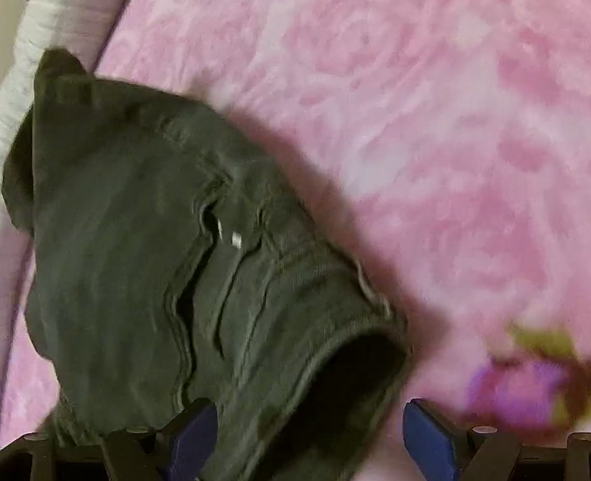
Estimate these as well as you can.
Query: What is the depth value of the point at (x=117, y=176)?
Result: 26 cm.
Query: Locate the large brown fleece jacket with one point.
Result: I can't tell, because I don't see any large brown fleece jacket.
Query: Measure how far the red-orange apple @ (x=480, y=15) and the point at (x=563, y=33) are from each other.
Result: I don't see any red-orange apple in this image.
